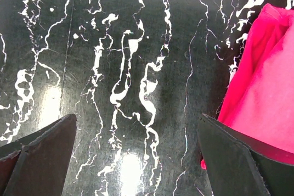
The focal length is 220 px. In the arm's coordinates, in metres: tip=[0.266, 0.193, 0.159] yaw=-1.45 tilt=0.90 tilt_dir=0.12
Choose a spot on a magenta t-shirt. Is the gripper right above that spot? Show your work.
Magenta t-shirt: at (278, 95)
Spot straight below the gripper: (135, 109)
Offset right in the picture: about 0.161 m
Offset up in the picture: about 0.018 m
Picture right, in the arm's axes = (cos(yaw), sin(yaw)) = (cos(-1.45), sin(-1.45)) = (0.121, -0.993)
Picture up, in the arm's axes = (-sin(yaw), cos(yaw)) = (0.993, 0.121)
Move = offset right * picture right + offset up * picture up = 0.161 * (0.121, -0.993) + 0.018 * (0.993, 0.121) = (0.037, -0.158) m
Target = tip + move = (0.266, 0.193) + (0.037, -0.158) = (0.303, 0.035) m
Distance to move = sqrt(0.037^2 + (-0.158)^2) = 0.162 m
Lined up (within 0.02 m)? 0.162 >= 0.02, so no
